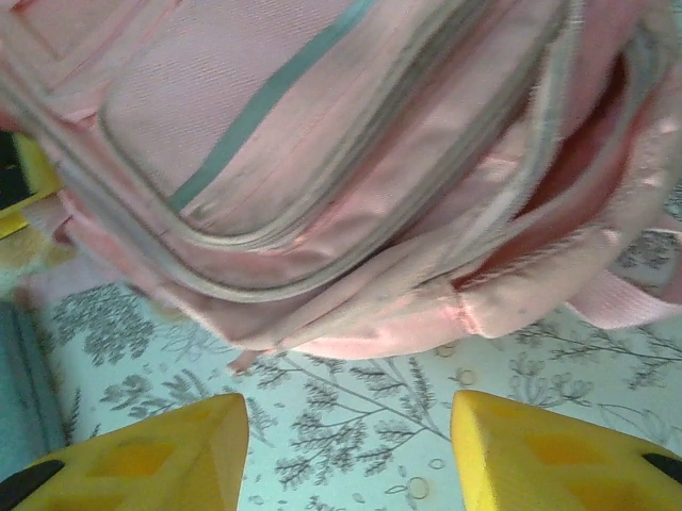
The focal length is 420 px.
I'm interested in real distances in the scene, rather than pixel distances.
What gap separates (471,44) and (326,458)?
0.20 m

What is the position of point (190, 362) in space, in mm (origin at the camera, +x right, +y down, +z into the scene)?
(-88, 61, 236)

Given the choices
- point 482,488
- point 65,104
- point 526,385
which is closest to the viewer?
point 482,488

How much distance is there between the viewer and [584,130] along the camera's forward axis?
0.529 ft

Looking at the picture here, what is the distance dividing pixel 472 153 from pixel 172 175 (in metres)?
0.14

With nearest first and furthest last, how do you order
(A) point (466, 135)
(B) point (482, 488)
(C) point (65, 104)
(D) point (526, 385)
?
(B) point (482, 488)
(A) point (466, 135)
(D) point (526, 385)
(C) point (65, 104)

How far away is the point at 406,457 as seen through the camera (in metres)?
0.19

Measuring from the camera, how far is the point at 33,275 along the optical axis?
0.943ft

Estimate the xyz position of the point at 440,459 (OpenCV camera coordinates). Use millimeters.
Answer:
(44, 94, 189)

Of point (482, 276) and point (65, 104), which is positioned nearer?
point (482, 276)

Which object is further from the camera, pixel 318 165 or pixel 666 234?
pixel 666 234

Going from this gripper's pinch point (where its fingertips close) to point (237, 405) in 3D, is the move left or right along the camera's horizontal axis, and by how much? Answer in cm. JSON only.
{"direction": "left", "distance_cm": 2.4}

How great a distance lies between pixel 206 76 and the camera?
20.8 cm

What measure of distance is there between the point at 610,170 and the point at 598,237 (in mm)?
27

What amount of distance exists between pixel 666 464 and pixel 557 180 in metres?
0.12

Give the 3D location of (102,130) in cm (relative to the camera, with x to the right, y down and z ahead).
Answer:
(-13.1, -6.8, 22.3)

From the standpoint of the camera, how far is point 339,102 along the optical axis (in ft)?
0.57

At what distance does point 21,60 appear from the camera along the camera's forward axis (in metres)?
0.27

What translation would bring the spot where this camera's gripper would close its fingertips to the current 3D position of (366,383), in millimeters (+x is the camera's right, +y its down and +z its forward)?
(10, 29, 116)

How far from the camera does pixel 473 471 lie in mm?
81

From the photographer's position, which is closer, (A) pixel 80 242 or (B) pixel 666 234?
(B) pixel 666 234

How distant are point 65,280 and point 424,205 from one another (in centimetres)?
25.1

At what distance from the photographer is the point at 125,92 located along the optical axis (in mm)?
226

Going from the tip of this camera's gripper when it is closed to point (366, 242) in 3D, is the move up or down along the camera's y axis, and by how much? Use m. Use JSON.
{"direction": "up", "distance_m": 0.041}

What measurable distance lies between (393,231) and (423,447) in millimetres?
105

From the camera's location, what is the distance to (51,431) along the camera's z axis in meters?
0.23

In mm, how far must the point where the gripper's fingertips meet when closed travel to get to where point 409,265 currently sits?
72
